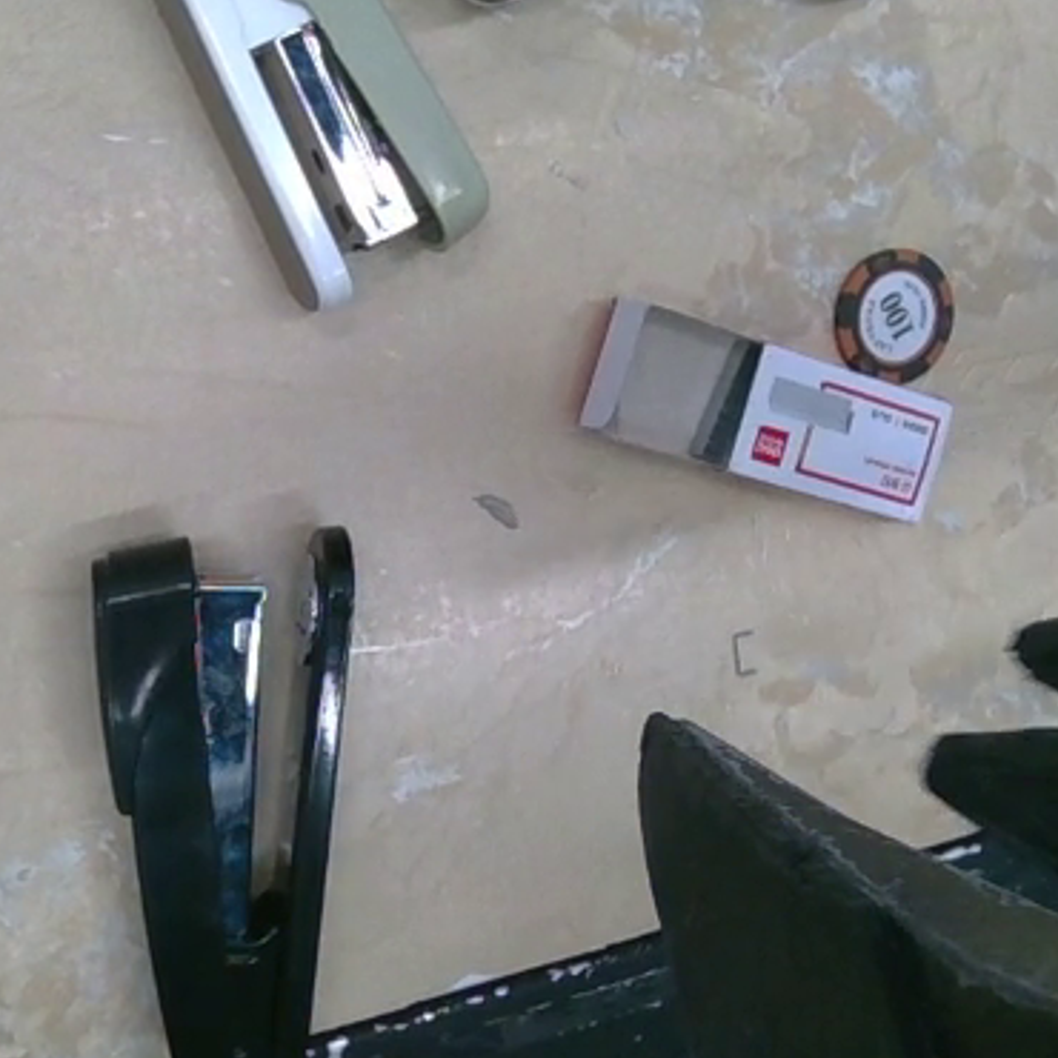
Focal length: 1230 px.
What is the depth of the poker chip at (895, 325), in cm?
35.7
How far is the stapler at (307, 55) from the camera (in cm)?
28.3
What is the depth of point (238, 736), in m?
0.31
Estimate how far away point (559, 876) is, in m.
0.37
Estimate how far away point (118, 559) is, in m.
0.30
